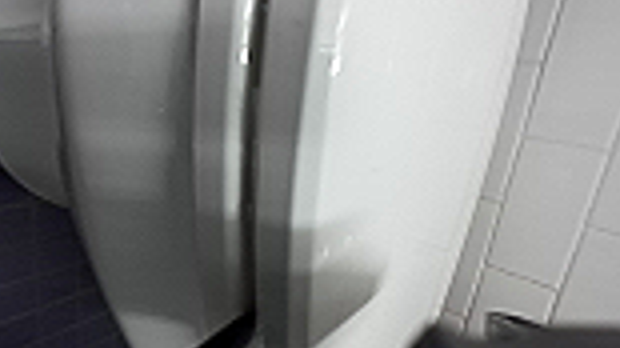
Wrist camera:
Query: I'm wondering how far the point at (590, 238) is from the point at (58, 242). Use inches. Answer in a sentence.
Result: In the real scene, the point at (58, 242) and the point at (590, 238) are separated by 26.1in, point to point.
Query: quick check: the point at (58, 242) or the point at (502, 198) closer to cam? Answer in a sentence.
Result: Between the point at (502, 198) and the point at (58, 242), the nearer to the camera turns out to be the point at (502, 198).
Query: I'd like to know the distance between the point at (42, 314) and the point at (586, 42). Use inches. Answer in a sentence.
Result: The estimated distance from the point at (586, 42) to the point at (42, 314) is 29.6in.
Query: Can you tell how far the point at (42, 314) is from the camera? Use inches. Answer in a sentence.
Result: The photo places the point at (42, 314) at a depth of 19.4in.
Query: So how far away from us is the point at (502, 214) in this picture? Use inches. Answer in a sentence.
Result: Looking through the camera, the point at (502, 214) is about 16.3in away.
